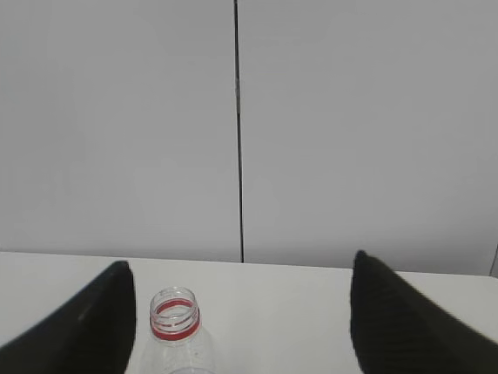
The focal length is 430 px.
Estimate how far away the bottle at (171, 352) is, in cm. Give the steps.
True size ≈ 4.9 cm
Edge pixels: (144, 352), (217, 352)
Apparent size = 217 − 144 = 73 px
Depth = focal length × true size ÷ apparent size = 430 × 4.9 ÷ 73 = 28.9 cm
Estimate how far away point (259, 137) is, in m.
0.583
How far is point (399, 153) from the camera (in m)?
0.583
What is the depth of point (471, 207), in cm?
61.5
